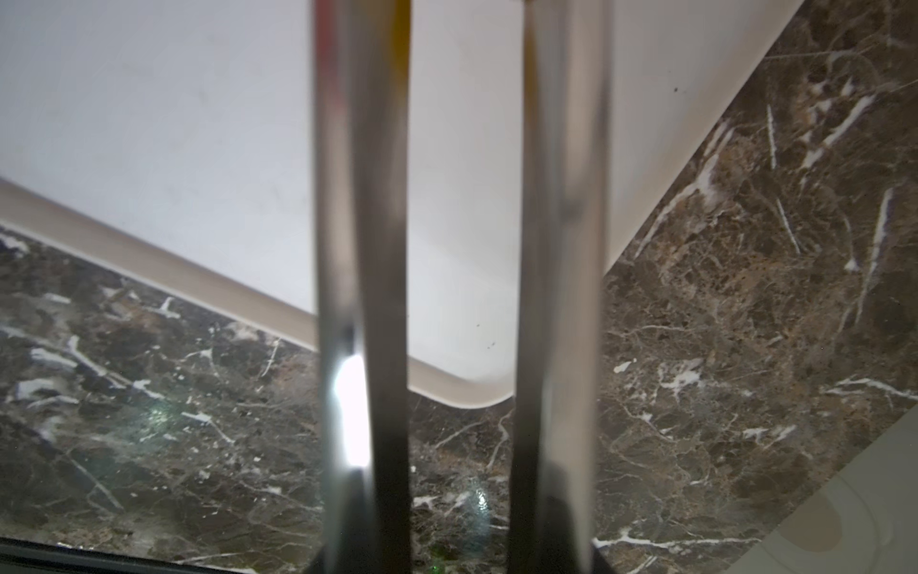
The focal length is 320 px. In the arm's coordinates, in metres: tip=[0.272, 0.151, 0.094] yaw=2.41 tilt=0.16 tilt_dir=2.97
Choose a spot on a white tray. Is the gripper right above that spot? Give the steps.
White tray: pixel (158, 98)
Spot straight below the gripper: (439, 326)
Error right in the image ~ -0.105 m
Error up in the image ~ 0.098 m
Image right, in the arm's axes = (cos(yaw), sin(yaw)) = (cos(2.41), sin(2.41)) = (-0.744, 0.668)
Image up, in the arm's axes = (-sin(yaw), cos(yaw)) = (-0.668, -0.744)
Move = error right * image right + error up * image up = -0.105 * (-0.744, 0.668) + 0.098 * (-0.668, -0.744) = (0.013, -0.143) m
Target = tip + move = (0.272, 0.151) + (0.013, -0.143) = (0.285, 0.008) m
Distance to move = sqrt(0.013**2 + (-0.143)**2) = 0.144 m
Lined up (within 0.02 m)? 0.144 >= 0.02, so no
